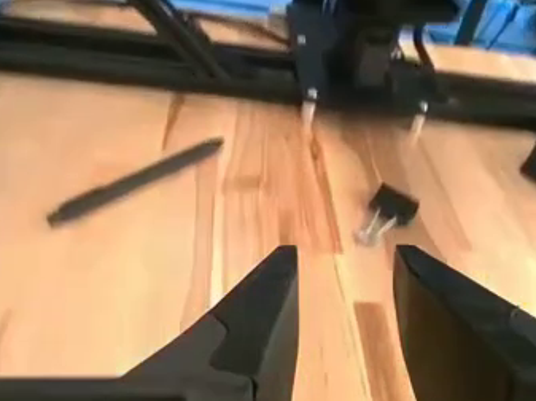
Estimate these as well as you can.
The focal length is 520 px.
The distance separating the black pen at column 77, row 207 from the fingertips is twenty-seven centimetres.
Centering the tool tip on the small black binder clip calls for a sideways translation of five centimetres right.
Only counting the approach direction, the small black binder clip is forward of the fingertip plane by twenty-five centimetres.
